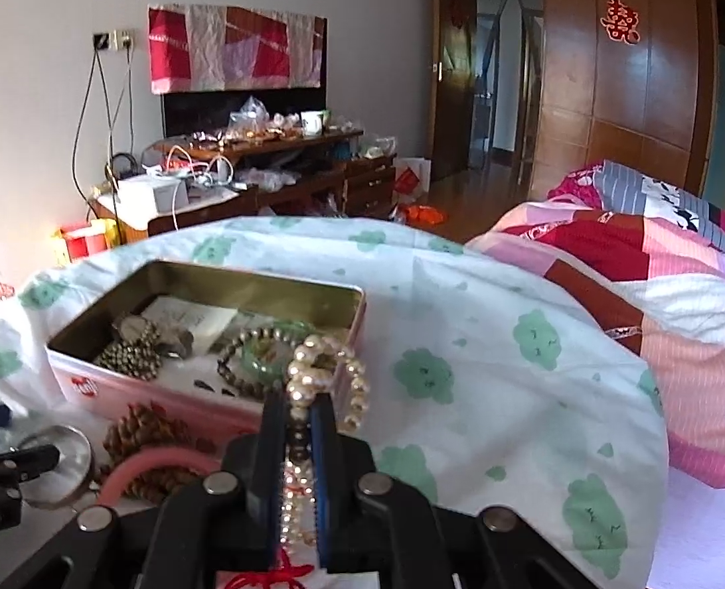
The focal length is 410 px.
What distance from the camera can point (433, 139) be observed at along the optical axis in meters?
3.167

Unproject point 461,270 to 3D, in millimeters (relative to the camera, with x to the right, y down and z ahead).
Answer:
(110, -27, 444)

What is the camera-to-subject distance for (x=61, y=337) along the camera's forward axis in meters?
0.230

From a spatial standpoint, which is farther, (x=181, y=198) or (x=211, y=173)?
(x=211, y=173)

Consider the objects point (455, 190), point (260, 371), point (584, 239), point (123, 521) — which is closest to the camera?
point (123, 521)

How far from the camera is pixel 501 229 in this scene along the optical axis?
1021mm

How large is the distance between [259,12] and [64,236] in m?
1.228

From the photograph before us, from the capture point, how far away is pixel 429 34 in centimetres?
277.3

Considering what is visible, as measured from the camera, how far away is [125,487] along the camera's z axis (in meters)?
0.160

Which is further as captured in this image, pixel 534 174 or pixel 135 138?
pixel 534 174

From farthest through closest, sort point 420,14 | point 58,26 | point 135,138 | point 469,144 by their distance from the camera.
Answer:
point 469,144, point 420,14, point 135,138, point 58,26

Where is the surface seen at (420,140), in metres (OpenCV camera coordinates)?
(0.499, -1.227, 3.107)

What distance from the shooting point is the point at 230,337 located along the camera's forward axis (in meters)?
0.320

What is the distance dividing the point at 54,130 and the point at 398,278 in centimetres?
142.9

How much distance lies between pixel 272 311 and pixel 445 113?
3350 millimetres

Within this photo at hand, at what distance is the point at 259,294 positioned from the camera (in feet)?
1.115

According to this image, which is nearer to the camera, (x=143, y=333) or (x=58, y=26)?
(x=143, y=333)

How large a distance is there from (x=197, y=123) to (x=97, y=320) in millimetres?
1443

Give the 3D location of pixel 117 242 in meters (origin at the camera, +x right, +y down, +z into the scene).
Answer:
(-0.856, -0.190, 1.240)

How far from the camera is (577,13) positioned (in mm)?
2067

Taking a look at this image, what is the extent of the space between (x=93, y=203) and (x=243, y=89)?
78.6 centimetres

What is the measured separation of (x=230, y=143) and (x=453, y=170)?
275.0cm

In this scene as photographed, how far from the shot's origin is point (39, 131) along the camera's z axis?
3.372 ft
